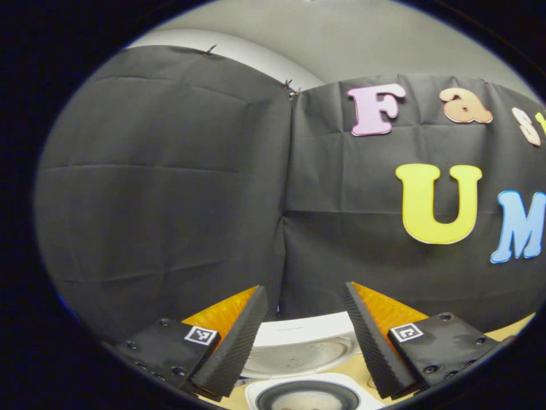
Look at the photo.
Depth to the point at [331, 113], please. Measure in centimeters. 75.7cm
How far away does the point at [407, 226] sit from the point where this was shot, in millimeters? 516mm
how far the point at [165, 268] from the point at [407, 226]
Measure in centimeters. 90.9cm
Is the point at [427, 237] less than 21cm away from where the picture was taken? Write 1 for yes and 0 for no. 0
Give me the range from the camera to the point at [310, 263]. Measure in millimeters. 773mm
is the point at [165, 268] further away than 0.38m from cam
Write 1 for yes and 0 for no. 1
